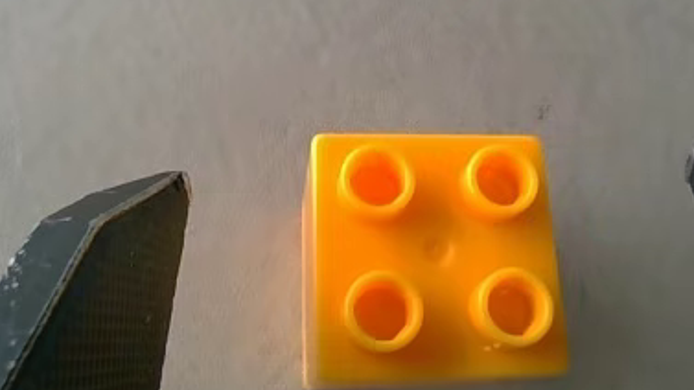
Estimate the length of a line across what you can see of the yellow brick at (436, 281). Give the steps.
Real size ≈ 3.3 cm
Edge pixels: (436, 135), (436, 383)
Size in the image = 383 − 135 = 248 px
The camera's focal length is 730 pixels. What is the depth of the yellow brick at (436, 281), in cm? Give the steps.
Depth = focal length × real size / size in the image = 730 × 3.3 / 248 = 9.7 cm
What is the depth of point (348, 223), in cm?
9.6
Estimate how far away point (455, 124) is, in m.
0.140
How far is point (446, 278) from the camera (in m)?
0.095
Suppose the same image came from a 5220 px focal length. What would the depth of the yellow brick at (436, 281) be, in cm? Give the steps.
Depth = focal length × real size / size in the image = 5220 × 3.3 / 248 = 69.5 cm
